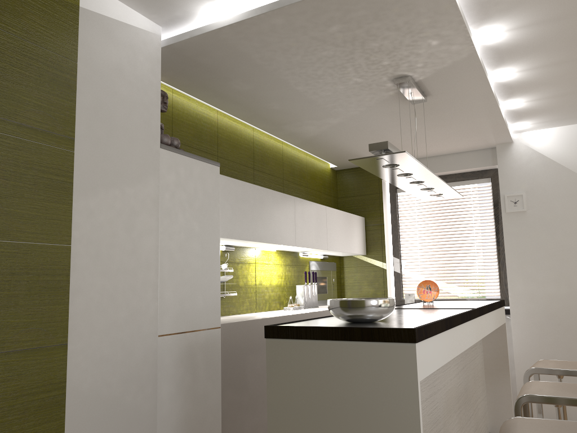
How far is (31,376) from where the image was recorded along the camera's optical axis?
195 centimetres

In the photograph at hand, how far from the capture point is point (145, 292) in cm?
251

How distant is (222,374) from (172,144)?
4.71 ft

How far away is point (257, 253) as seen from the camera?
14.2 feet

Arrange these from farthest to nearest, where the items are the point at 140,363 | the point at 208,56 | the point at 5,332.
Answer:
the point at 208,56, the point at 140,363, the point at 5,332

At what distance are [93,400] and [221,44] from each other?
1.95 meters

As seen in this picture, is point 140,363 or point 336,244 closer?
point 140,363

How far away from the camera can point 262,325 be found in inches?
135

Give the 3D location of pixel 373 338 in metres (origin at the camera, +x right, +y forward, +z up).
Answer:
(0.33, 1.93, -0.47)

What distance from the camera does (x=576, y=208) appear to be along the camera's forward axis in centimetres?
466

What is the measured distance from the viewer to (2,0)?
1.98 m

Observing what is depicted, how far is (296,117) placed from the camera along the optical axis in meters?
4.09

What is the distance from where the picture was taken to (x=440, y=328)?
7.19 ft

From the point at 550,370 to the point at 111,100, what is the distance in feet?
10.00

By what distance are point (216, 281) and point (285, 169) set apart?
82.5 inches

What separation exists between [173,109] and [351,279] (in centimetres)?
311

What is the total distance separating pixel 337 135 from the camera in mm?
4602

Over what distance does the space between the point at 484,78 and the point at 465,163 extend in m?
2.02

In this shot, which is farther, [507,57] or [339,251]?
[339,251]

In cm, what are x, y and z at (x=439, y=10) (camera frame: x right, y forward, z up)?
(77, 254, 105)

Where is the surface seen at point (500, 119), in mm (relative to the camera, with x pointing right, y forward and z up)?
(1807, 4267, 830)

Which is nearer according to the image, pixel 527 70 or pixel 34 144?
pixel 34 144

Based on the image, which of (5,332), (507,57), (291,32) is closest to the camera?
(5,332)
